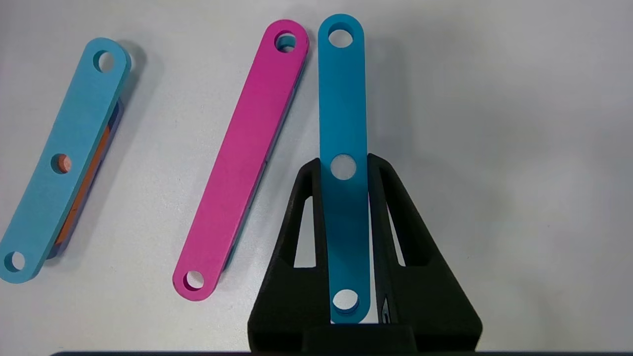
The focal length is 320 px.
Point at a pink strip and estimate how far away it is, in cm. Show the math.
Pixel: (275, 69)
Endpoints: (189, 299), (294, 21)
Span in pixels = sqrt((294 - 189)**2 + (299 - 21)**2) = 297 px
True span ~ 12.9 cm
Distance from the camera = focal length * true span / span in pixels = 320 * 12.9 / 297 = 13.9 cm
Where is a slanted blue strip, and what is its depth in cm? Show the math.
Pixel: (93, 93)
Endpoints: (42, 153), (85, 172)
Span in pixels = sqrt((85 - 42)**2 + (172 - 153)**2) = 47 px
True span ~ 2.1 cm
Distance from the camera = focal length * true span / span in pixels = 320 * 2.1 / 47 = 14.3 cm
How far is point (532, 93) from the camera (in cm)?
14.5
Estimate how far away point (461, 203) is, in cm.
14.8
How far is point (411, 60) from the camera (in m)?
0.15
